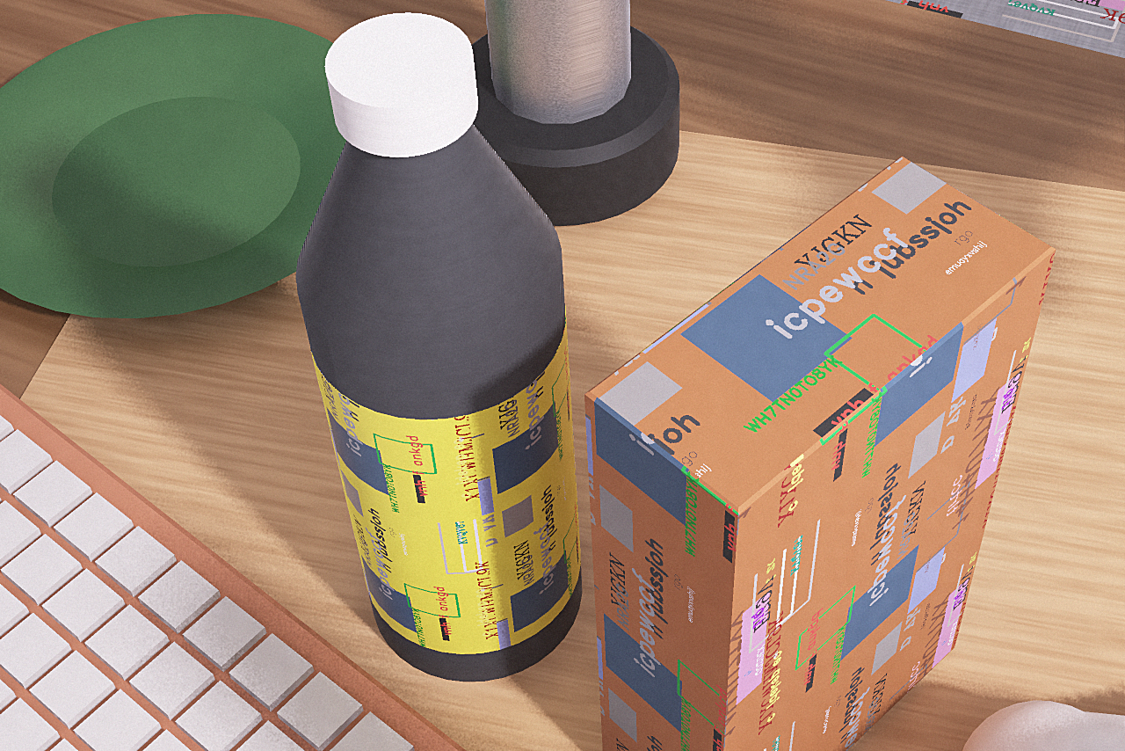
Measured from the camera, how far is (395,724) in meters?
0.446

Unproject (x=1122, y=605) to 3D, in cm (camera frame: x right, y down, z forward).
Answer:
(15.8, 6.5, 47.6)

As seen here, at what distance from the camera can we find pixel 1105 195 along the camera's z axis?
1.912ft

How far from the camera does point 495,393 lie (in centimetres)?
38.0

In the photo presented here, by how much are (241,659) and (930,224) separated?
0.225 meters

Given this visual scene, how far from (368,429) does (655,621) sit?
0.264ft

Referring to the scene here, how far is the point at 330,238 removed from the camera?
0.365 metres

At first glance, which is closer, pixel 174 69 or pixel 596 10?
pixel 596 10

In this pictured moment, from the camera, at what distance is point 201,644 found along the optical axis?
1.512 feet

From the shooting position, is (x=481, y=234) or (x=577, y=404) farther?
(x=577, y=404)

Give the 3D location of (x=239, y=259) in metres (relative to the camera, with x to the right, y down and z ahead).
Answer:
(-0.108, -0.039, 0.566)

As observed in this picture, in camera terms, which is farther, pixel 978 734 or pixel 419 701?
pixel 419 701

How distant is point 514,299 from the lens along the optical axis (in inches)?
14.50

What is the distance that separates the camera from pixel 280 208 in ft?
1.937

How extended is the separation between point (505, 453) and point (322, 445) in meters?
0.143

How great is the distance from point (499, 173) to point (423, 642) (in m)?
0.151

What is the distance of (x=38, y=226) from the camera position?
58.5cm

